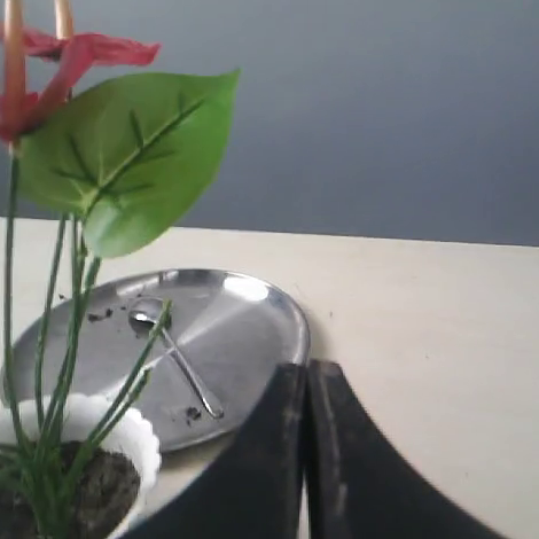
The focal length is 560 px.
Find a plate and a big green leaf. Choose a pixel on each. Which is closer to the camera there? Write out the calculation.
Plate: at (236, 327), depth ~ 53.5 cm
Big green leaf: at (130, 154), depth ~ 23.7 cm
Depths: 23.7 < 53.5
Closer: big green leaf
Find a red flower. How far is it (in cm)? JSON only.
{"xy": [12, 114], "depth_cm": 21.5}
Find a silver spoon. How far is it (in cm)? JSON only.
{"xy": [145, 314], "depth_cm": 55.7}
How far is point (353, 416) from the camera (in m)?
0.092
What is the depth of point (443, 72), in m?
0.828
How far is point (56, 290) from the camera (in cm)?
61.1
